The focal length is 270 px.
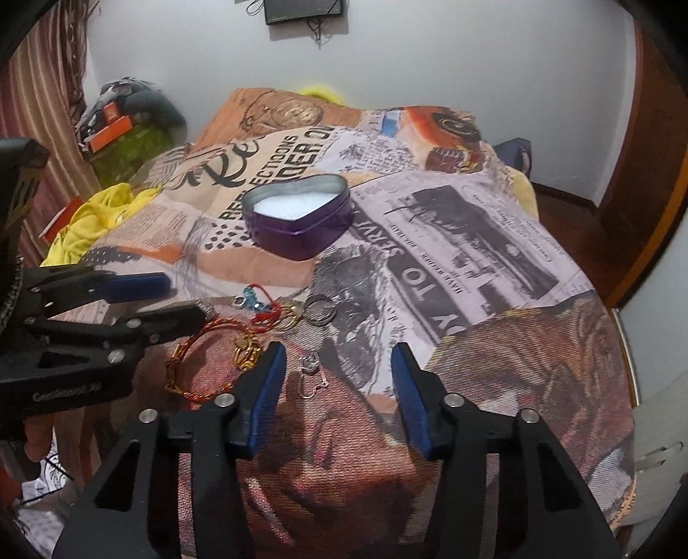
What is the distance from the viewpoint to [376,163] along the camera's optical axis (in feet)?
1.119

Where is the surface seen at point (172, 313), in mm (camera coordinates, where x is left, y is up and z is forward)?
(88, -16, 125)

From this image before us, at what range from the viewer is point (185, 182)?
0.301 metres

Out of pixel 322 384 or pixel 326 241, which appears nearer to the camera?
pixel 322 384

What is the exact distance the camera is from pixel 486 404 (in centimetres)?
10.9

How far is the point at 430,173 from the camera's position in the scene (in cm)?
31.3

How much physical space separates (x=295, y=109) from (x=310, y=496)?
73.0cm

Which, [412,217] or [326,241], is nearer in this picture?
[326,241]

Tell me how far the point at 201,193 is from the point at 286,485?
1.054ft

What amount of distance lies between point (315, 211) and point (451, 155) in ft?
1.101

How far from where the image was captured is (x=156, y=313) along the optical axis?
0.116m

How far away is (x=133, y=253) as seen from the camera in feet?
0.618

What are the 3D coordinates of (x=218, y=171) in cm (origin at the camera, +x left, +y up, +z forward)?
(16.7, 16.2, 33.2)

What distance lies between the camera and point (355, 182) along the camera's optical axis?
0.961ft

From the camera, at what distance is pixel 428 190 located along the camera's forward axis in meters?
0.267

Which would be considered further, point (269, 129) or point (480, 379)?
point (269, 129)

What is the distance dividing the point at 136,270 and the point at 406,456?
0.230 meters
